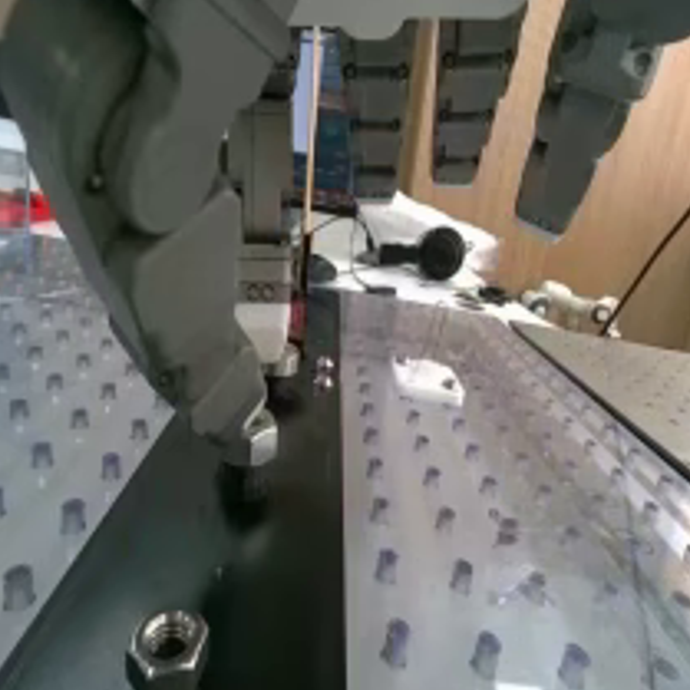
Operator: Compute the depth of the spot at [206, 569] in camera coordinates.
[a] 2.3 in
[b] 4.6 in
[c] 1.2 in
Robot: [b] 4.6 in
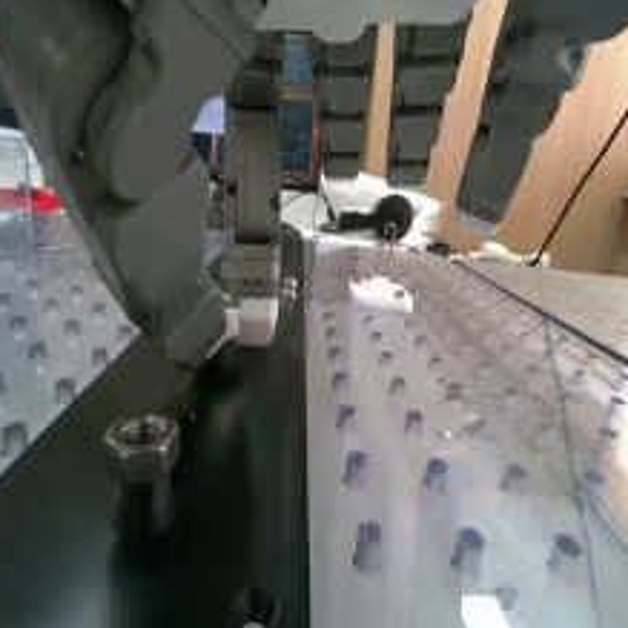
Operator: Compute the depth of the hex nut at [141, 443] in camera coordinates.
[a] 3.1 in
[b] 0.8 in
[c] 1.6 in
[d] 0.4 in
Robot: [a] 3.1 in
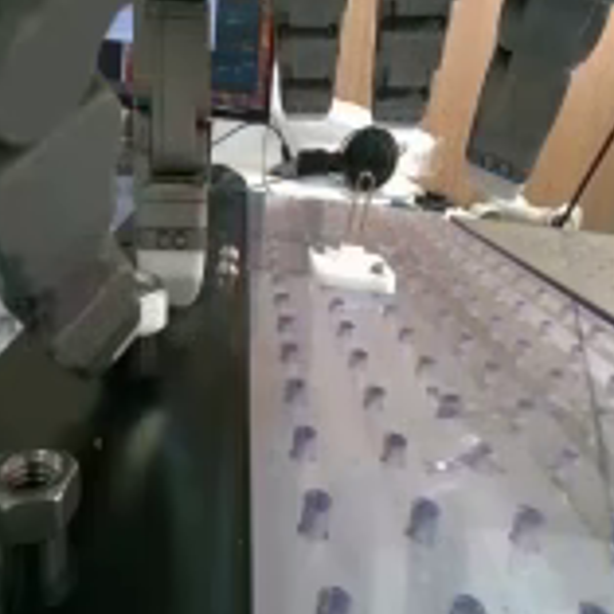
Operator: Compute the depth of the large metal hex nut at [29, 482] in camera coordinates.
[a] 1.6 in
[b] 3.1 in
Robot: [b] 3.1 in
